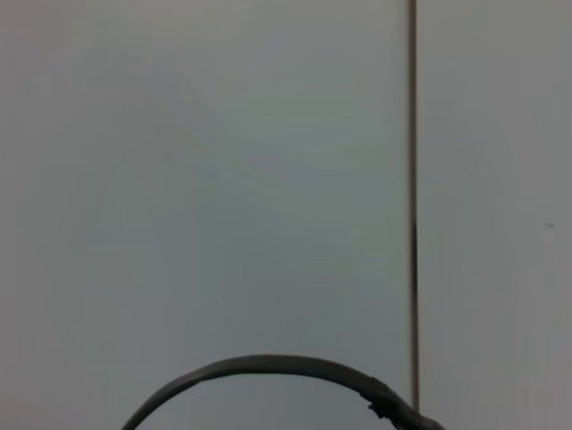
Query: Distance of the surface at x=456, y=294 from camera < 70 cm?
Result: Yes
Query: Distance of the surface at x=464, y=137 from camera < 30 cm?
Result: No
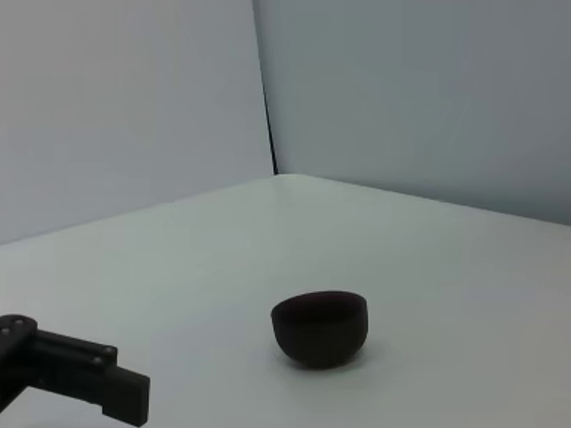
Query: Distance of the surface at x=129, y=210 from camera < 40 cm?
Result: No
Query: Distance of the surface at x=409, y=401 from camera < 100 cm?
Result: Yes
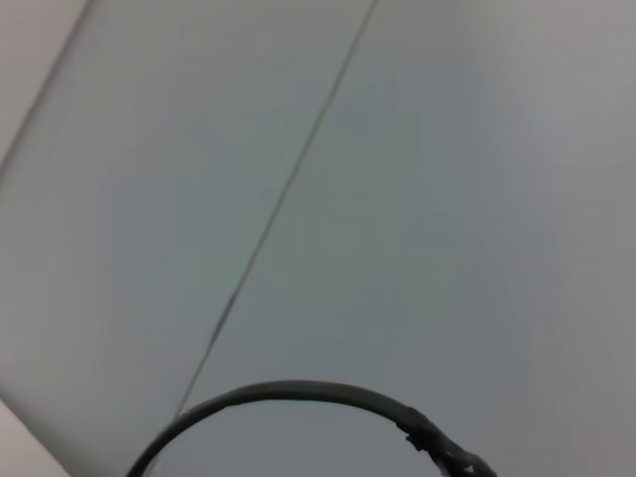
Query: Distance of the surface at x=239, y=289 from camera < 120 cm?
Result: Yes
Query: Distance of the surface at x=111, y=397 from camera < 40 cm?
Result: No
